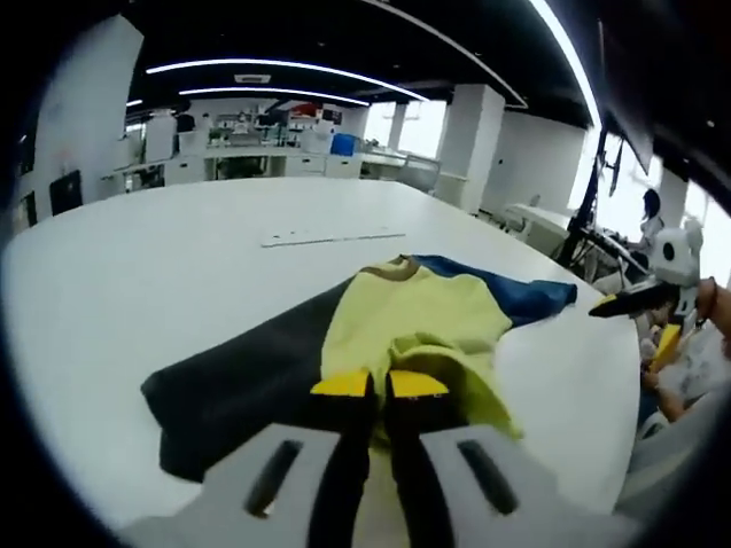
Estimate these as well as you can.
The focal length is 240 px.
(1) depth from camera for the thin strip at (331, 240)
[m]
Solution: Approximately 0.43 meters.
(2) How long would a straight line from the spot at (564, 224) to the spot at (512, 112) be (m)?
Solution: Approximately 3.46 meters.
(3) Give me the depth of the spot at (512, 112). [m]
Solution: Somewhere near 3.42 meters.
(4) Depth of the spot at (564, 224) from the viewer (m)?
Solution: Estimated at 1.70 meters.
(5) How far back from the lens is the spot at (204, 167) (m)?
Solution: I'd say 1.64 meters.
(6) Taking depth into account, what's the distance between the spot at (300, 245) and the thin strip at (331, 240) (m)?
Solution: It comes to 0.06 meters.
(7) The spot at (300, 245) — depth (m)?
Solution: 0.39 meters.
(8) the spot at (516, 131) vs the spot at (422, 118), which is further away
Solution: I'd go with the spot at (422, 118).
